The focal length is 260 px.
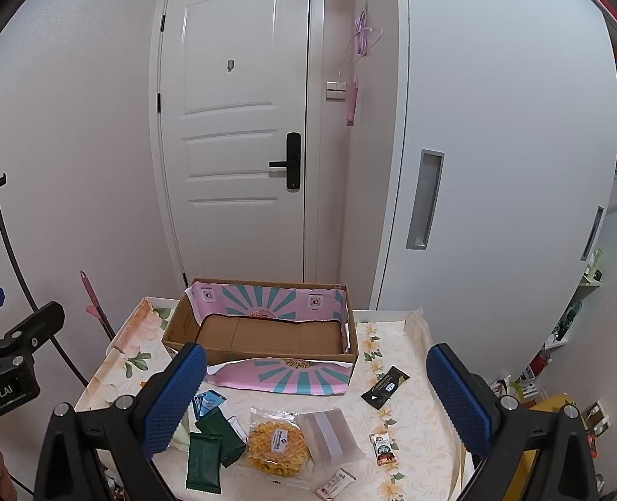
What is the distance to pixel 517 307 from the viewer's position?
57.6cm

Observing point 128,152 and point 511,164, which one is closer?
point 511,164

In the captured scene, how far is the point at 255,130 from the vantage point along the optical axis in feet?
3.675

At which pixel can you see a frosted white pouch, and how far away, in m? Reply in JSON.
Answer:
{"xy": [331, 434], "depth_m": 0.293}

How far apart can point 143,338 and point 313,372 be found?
1.303ft

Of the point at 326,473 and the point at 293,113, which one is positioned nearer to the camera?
the point at 326,473

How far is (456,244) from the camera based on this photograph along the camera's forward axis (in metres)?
0.490

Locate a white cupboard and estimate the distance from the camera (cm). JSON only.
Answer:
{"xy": [485, 151], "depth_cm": 39.4}

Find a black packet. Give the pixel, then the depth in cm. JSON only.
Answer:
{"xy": [386, 387], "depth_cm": 39.3}

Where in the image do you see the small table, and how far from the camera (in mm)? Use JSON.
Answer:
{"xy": [416, 412], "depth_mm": 351}

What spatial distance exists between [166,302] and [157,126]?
3.374ft

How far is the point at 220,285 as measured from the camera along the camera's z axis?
500 mm

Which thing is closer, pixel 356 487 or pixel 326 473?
pixel 356 487

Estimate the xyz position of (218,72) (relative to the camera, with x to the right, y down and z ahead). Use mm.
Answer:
(-425, -850, 978)

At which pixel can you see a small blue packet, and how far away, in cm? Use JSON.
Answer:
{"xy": [207, 400], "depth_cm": 35.5}

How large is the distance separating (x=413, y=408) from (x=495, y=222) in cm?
41.5

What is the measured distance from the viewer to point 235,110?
1.075 metres

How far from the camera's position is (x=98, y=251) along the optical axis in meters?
0.835

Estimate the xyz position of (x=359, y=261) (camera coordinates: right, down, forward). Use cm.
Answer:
(14.7, 3.1, 74.8)

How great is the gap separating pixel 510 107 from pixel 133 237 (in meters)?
1.464

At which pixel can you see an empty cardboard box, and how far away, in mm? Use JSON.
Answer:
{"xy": [267, 334], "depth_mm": 508}

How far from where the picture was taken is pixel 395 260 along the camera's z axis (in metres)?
0.514

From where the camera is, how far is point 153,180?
47.16 inches
